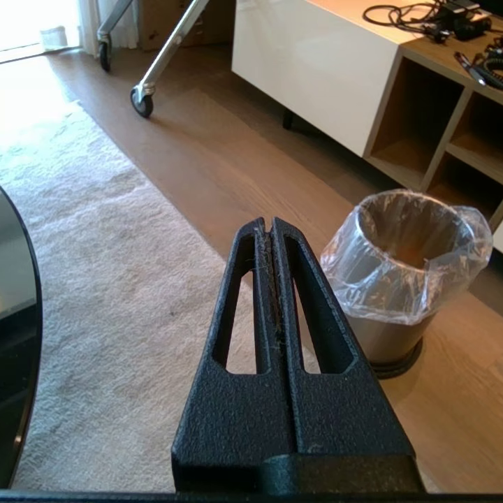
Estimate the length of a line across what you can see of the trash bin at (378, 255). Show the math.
Physical size ≈ 20.0 cm
Endpoints: (340, 227), (442, 304)
Apparent size = √((442 - 340)² + (304 - 227)²) = 128 px
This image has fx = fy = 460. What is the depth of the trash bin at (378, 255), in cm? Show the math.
Distance = focal length × physical size / apparent size = 460 × 20.0 / 128 = 71.9 cm
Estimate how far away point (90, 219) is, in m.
1.15
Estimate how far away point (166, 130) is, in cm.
143.8
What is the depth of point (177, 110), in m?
1.53
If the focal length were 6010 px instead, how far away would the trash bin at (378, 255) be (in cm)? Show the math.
Distance = focal length × physical size / apparent size = 6010 × 20.0 / 128 = 939.1 cm
